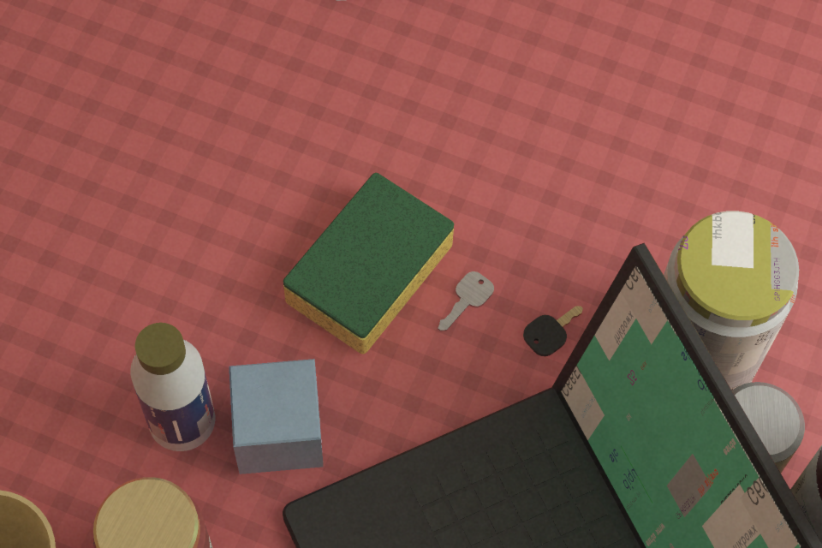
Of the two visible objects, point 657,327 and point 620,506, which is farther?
point 620,506

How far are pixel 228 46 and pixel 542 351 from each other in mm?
344

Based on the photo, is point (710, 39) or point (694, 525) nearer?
point (694, 525)

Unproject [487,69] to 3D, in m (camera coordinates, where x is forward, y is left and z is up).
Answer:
(1.273, -0.059, 0.156)

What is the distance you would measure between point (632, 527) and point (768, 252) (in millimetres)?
207

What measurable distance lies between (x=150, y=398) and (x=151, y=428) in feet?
0.217

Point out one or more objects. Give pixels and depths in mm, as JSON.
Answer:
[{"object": "key", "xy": [468, 296], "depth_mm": 1187}, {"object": "jar", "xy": [735, 288], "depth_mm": 1028}]

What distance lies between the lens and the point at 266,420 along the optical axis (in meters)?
1.086

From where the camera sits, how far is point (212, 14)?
50.80 inches

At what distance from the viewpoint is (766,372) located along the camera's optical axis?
1.169 m

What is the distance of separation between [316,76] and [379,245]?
0.563 feet

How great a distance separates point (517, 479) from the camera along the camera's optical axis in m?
1.118

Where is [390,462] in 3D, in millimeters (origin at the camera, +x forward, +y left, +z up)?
(1122, 14, -127)

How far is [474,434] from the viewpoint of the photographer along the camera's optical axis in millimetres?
1132

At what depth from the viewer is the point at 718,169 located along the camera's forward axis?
1.239 m

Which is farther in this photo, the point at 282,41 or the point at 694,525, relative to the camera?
the point at 282,41

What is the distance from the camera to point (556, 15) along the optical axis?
129.6cm

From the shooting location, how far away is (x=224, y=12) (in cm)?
129.2
